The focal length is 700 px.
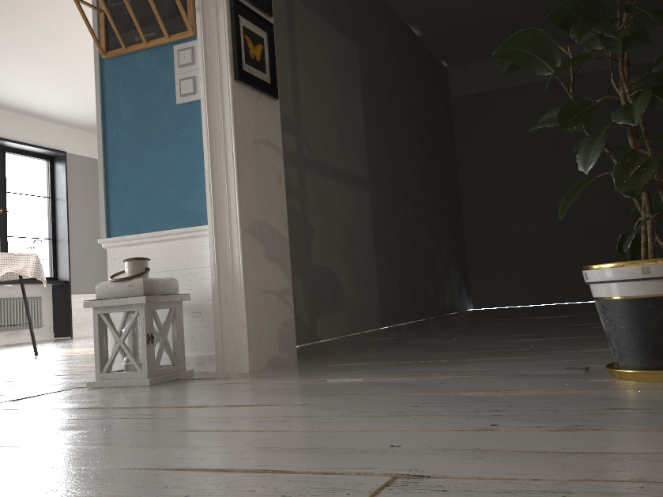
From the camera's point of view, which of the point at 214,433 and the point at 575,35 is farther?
the point at 575,35

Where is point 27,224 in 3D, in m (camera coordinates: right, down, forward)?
(-21.03, -1.71, 48.55)

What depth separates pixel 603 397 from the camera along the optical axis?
1554mm

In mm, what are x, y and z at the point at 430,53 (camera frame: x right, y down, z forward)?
(1127, -2228, 7880)

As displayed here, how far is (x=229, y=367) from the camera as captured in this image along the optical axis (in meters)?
2.76

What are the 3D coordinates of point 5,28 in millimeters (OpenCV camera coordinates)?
(-3044, -2057, 6471)

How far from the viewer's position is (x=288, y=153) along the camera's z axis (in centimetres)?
425

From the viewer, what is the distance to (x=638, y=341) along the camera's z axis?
172 centimetres

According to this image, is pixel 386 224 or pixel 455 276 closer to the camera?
pixel 386 224

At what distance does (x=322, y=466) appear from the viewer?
1.10 metres

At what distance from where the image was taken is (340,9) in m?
5.32

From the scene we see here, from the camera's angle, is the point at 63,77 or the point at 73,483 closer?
the point at 73,483

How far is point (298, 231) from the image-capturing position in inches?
168

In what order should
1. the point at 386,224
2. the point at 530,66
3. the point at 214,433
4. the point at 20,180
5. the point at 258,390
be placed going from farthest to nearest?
1. the point at 20,180
2. the point at 386,224
3. the point at 258,390
4. the point at 530,66
5. the point at 214,433

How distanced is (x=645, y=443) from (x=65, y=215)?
9.74 m

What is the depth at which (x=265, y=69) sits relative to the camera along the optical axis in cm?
308

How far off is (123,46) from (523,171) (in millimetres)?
6104

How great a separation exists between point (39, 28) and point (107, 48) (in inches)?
158

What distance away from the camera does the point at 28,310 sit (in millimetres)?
5401

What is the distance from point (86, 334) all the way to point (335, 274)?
21.0 ft

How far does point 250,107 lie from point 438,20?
470 centimetres

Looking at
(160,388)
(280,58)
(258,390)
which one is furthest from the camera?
(280,58)

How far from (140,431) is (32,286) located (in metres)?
8.78
